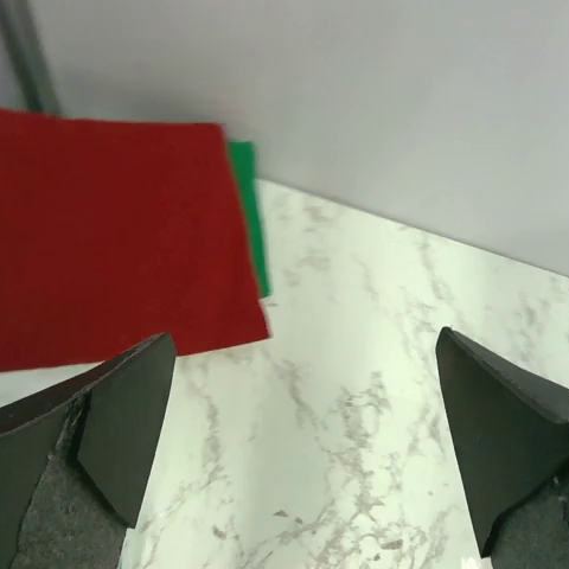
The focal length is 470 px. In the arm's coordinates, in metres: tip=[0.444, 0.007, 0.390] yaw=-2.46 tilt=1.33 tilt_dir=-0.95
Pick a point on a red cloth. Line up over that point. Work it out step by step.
Red cloth: pixel (103, 234)
Going straight down, the gripper lands at: (213, 456)
Offset right in the image ≈ -0.115 m
Offset up in the image ≈ 0.158 m
Image right, in the arm's axes = (cos(yaw), sin(yaw)) = (cos(-2.46), sin(-2.46)) = (-0.777, -0.630)
Image up, in the arm's axes = (-sin(yaw), cos(yaw)) = (0.630, -0.777)
Move = offset right · image right + offset up · image up = -0.115 · (-0.777, -0.630) + 0.158 · (0.630, -0.777) = (0.189, -0.050) m
Target = tip + move = (0.444, 0.007) + (0.189, -0.050) = (0.633, -0.043) m
Distance to move = √(0.189² + (-0.050)²) = 0.196 m
Lined up before the move (within 0.02 m)? 0.196 ≥ 0.02, so no
